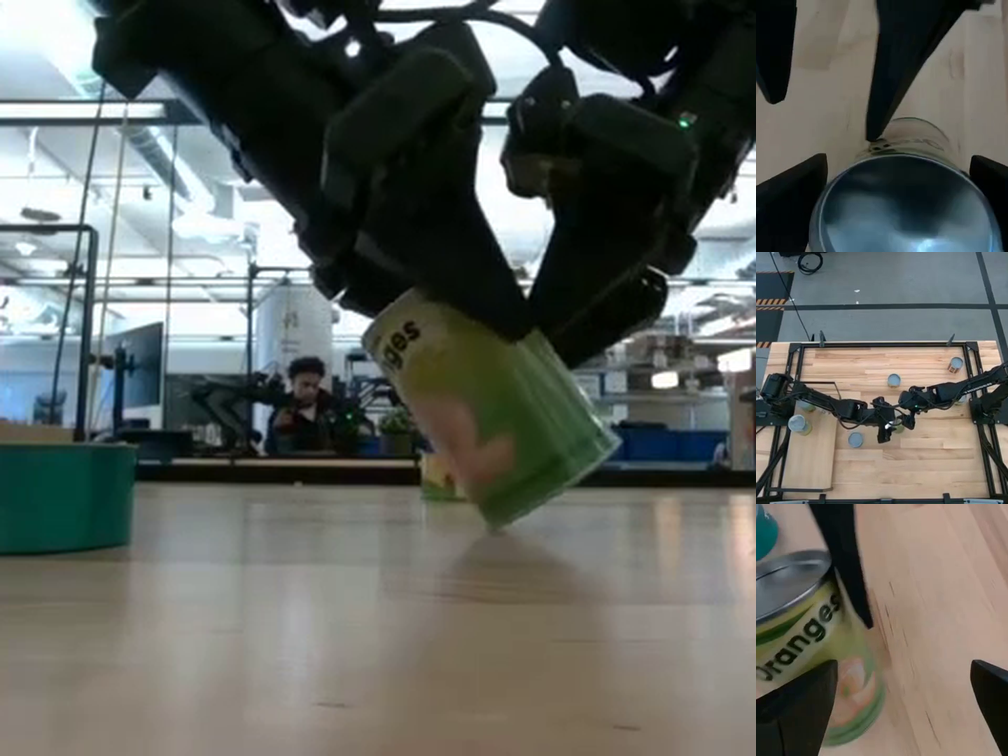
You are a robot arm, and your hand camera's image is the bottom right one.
Measured from the fingertips, the leaning can @ <793, 648> is 5.1 cm away.
